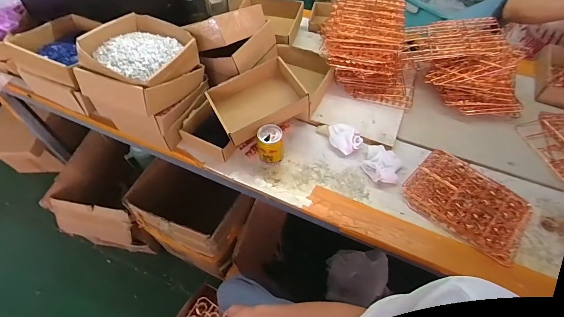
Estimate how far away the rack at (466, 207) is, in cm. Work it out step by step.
Opposite edges: (411, 173), (520, 240)
True size ≈ 29.6 cm
Size in the image = sqrt((520 - 411)^2 + (240 - 173)^2) = 128 px
Focal length ≈ 300 px
Distance from the camera = focal length * true size / size in the image = 300 * 29.6 / 128 = 69.4 cm
